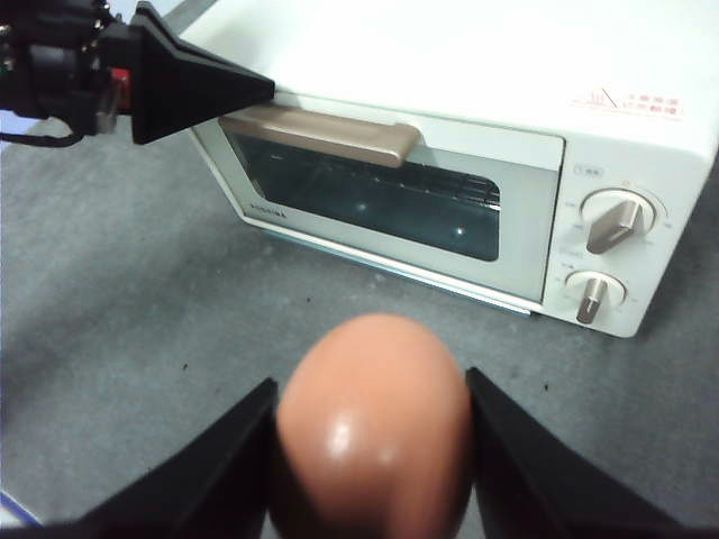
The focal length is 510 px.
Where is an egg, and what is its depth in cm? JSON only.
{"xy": [375, 410], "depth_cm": 8.8}
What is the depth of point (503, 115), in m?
0.261
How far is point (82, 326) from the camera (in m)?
0.491
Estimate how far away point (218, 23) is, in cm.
37.7
